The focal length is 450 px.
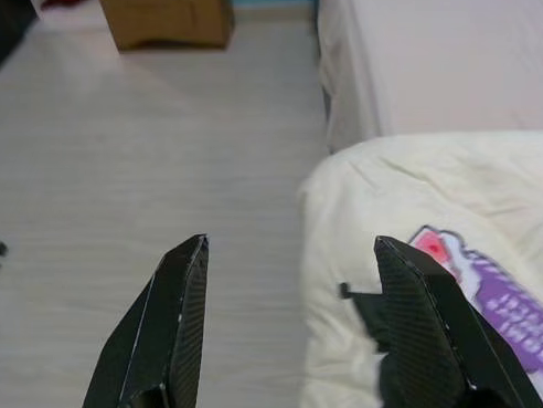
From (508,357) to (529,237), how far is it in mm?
342

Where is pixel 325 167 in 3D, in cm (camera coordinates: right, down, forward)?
(5.5, -3.7, 48.1)

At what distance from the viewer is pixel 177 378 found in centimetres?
7.4

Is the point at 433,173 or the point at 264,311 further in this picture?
the point at 264,311

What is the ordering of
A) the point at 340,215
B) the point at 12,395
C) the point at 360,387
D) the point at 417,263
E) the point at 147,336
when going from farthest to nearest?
the point at 12,395
the point at 340,215
the point at 360,387
the point at 417,263
the point at 147,336

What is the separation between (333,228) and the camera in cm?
41.2

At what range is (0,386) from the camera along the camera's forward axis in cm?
80.2

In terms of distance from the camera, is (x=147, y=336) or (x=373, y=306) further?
(x=373, y=306)

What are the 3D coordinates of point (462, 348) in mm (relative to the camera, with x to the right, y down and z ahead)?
(30, 23, 75)

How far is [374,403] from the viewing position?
33.2 cm

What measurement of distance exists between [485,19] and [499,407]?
0.841 meters

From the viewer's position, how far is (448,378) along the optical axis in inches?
2.97

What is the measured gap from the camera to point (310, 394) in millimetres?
359

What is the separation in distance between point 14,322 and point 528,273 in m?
0.895

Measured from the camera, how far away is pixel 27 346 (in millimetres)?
846

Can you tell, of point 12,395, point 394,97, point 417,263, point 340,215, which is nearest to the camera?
point 417,263

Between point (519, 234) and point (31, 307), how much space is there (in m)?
0.880

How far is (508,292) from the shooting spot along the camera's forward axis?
34.5cm

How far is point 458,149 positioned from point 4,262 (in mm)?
959

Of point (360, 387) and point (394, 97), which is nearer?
point (360, 387)

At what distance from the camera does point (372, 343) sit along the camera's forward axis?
0.350 meters

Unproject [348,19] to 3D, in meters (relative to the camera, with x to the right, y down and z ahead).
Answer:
(0.134, -0.324, 0.805)

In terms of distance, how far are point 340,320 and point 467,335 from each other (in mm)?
301
